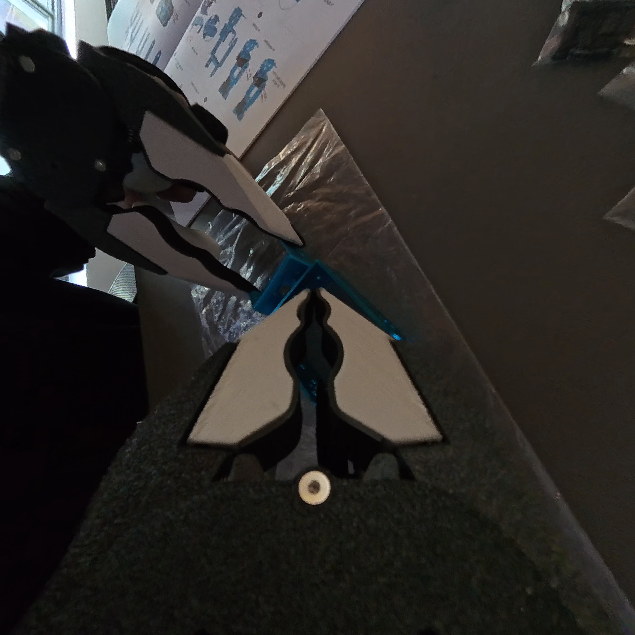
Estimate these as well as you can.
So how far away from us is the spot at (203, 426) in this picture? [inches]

2.6 inches.

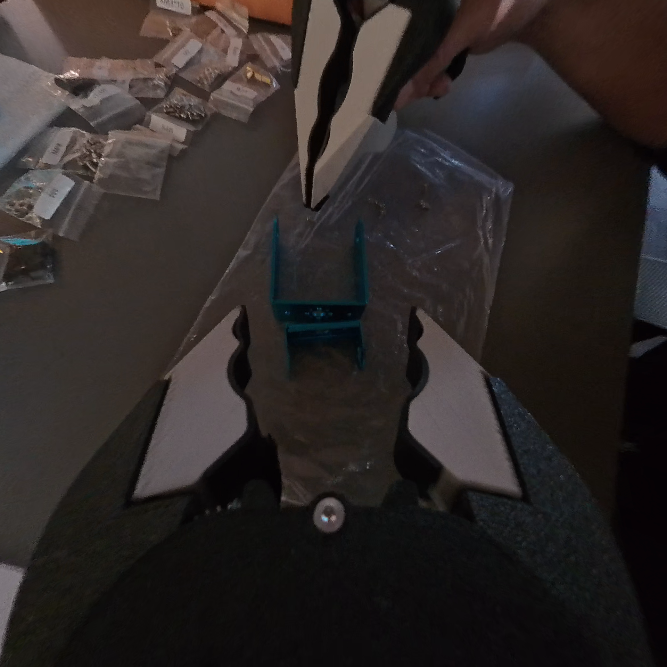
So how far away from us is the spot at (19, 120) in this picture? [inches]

7.9 inches.

